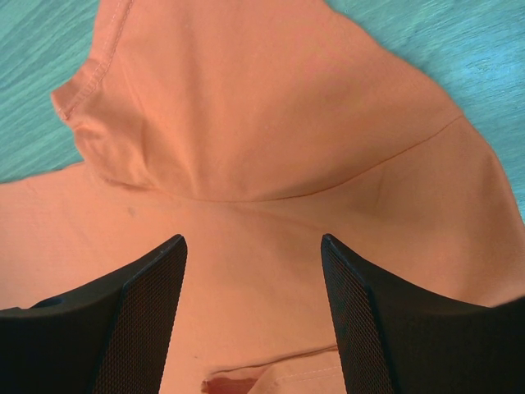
Q: how far are the fingertips from the orange cloth at pixel x=250, y=127? [m] Round it. Number only. -> 0.07
